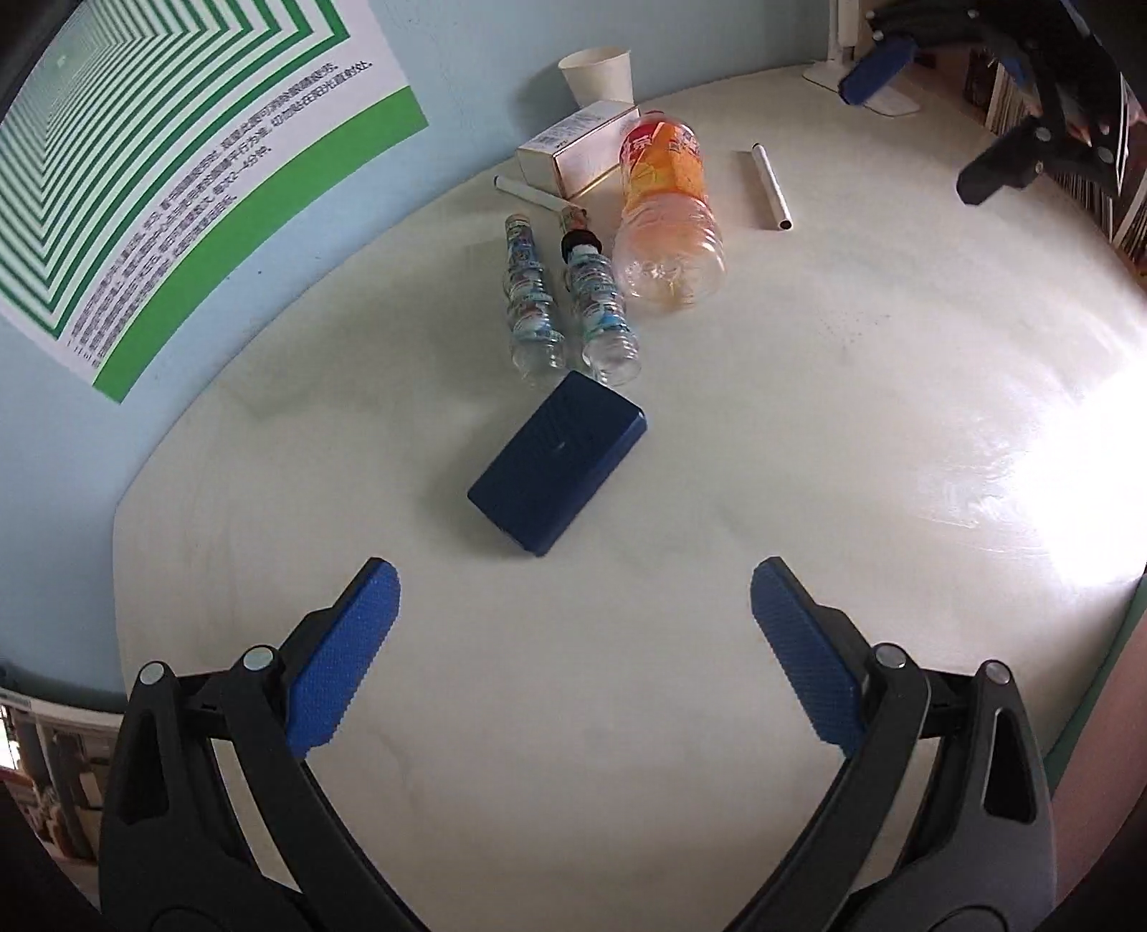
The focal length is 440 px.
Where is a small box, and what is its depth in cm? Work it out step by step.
Location: (535, 487)
Opposite edges: (501, 529), (613, 391)
Size in pixels = √((613 - 501)² + (529 - 391)²) = 178 px
True size ≈ 9.0 cm
Distance from the camera = focal length × true size / size in pixels = 440 × 9.0 / 178 = 22.2 cm
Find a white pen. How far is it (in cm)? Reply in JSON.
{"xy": [774, 196], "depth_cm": 28.6}
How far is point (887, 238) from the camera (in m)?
0.258
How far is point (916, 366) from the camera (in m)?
0.216
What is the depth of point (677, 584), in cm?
20.2
